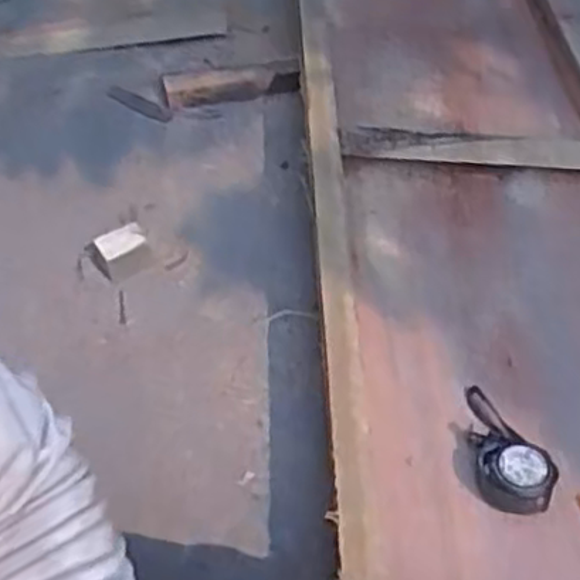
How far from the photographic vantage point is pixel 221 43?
52.66 inches

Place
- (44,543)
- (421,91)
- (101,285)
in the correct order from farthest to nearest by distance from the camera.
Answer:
(421,91), (101,285), (44,543)

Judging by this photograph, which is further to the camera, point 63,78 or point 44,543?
point 63,78

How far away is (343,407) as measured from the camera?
0.793m

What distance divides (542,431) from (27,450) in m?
0.576

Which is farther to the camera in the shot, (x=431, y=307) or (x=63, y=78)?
(x=63, y=78)

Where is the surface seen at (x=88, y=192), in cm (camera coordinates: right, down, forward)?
(-25.5, -12.6, 113.6)

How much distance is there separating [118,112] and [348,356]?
58.1 centimetres

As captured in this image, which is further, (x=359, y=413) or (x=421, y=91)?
(x=421, y=91)

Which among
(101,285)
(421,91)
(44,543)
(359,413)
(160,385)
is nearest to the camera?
(44,543)

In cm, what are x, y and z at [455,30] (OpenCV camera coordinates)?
(24.4, -38.1, 125.8)

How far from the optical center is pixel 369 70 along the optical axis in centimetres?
120.9

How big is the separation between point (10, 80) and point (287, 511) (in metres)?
0.756

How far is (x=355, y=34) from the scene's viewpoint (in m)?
1.262

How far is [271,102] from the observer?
3.977 ft

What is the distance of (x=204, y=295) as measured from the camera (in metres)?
1.029

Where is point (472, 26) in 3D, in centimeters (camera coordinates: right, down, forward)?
(27.0, -38.8, 125.9)

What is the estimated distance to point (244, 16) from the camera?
1.428 metres

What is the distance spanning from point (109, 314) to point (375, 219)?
0.315 meters

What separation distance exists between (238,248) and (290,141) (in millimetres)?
181

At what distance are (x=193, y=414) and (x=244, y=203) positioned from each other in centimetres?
32.1

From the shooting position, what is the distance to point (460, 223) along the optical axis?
3.285 feet

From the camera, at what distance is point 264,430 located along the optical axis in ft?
2.909
